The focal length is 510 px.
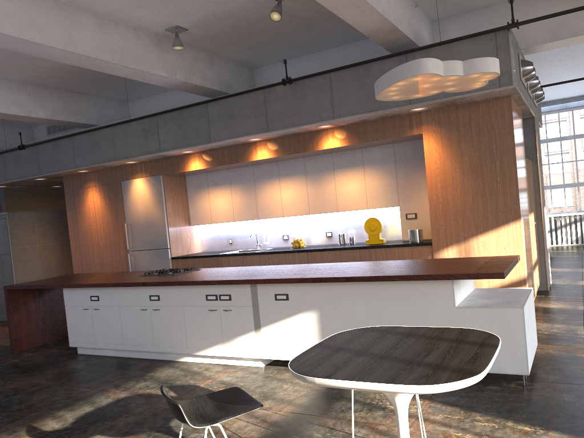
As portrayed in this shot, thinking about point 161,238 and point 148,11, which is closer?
point 148,11

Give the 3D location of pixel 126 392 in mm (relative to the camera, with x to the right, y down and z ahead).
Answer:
(-1816, 1584, 4918)

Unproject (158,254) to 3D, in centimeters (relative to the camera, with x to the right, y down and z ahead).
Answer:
(-264, 42, 862)

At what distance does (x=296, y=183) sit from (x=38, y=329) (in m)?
4.41

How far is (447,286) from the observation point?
14.1ft

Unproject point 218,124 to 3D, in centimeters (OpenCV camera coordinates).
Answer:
(-138, -152, 729)

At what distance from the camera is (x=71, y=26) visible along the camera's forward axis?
5229 mm

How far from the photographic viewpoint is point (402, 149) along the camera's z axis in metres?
7.11

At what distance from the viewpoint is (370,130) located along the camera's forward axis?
6.74 metres

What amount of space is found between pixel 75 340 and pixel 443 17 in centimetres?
644

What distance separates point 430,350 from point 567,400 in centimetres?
226

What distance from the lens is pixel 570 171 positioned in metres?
13.9

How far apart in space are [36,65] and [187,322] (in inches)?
171

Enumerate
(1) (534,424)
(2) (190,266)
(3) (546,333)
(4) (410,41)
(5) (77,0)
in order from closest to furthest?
(1) (534,424), (5) (77,0), (3) (546,333), (4) (410,41), (2) (190,266)

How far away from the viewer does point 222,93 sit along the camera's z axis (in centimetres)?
752

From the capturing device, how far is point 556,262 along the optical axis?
10812mm

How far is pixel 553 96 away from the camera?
43.1 feet

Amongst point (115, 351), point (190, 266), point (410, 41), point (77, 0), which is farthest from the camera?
point (190, 266)

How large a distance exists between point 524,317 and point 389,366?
8.24ft

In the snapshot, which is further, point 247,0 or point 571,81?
point 571,81

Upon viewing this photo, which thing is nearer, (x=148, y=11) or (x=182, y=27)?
(x=148, y=11)

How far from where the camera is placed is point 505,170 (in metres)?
5.98

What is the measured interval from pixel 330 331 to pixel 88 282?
3471mm
